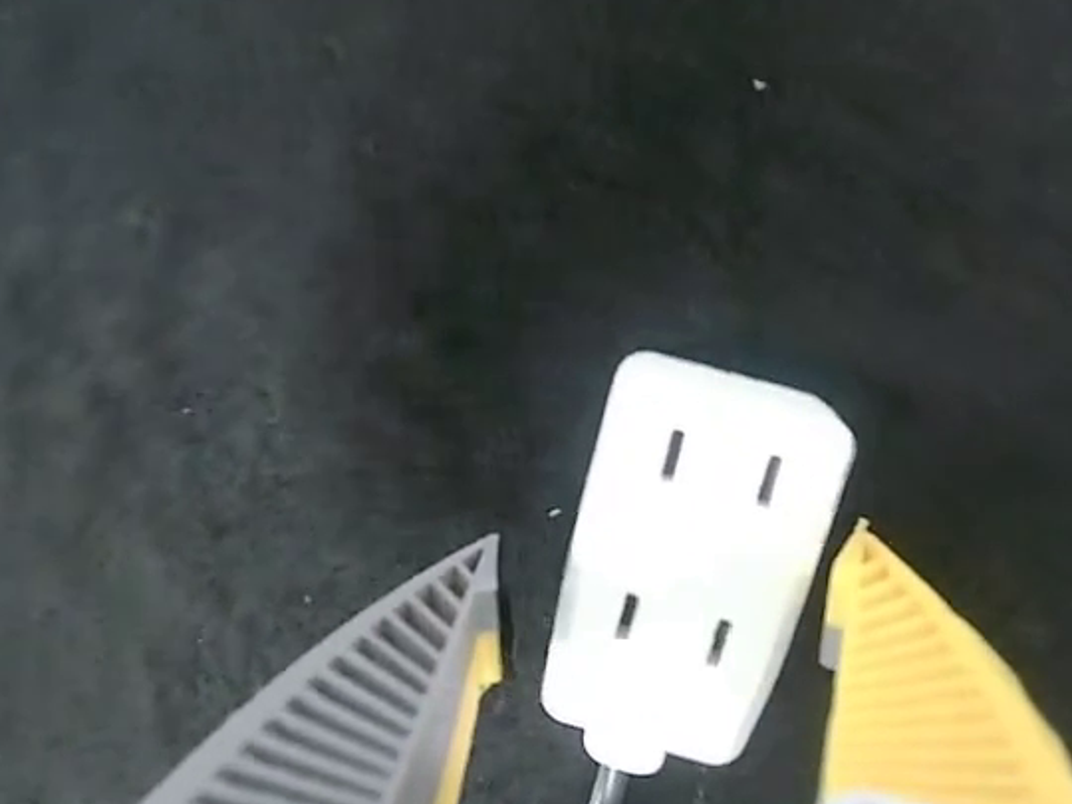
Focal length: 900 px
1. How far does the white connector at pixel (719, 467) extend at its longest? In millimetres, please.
around 55 millimetres
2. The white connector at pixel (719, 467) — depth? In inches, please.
around 4.4 inches
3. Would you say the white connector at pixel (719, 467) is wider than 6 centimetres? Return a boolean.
false
